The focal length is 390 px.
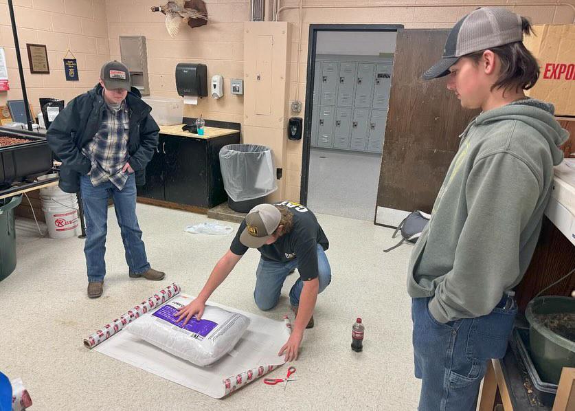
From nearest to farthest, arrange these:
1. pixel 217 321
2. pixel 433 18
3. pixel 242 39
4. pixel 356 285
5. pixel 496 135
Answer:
pixel 496 135, pixel 217 321, pixel 356 285, pixel 433 18, pixel 242 39

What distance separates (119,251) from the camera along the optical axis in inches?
130

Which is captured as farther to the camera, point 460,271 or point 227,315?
point 227,315

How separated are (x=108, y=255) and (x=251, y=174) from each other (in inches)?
61.7

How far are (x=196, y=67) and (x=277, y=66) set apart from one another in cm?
99

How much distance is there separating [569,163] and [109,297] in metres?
2.61

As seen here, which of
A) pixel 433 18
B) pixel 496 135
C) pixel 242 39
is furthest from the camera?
pixel 242 39

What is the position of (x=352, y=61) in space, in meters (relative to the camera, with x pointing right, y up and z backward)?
(1.20, 2.68, -7.29)

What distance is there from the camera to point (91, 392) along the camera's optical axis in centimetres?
184

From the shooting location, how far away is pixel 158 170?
432 centimetres

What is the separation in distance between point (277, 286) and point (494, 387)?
4.70 ft

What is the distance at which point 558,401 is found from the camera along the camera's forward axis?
861 mm

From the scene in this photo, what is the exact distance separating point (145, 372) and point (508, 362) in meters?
1.64

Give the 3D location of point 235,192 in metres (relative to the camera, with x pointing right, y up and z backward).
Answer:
(-0.54, 0.13, -4.07)

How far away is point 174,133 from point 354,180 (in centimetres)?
290

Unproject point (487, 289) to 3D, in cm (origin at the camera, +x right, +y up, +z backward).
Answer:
(48, -20, -93)

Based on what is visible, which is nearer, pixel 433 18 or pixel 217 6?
pixel 433 18

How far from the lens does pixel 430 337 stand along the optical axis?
112cm

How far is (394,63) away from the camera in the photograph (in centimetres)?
367

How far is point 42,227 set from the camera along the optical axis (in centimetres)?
371

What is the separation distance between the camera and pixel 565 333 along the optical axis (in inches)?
41.1

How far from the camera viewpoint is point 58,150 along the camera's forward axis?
2.32m

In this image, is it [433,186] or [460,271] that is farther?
[433,186]
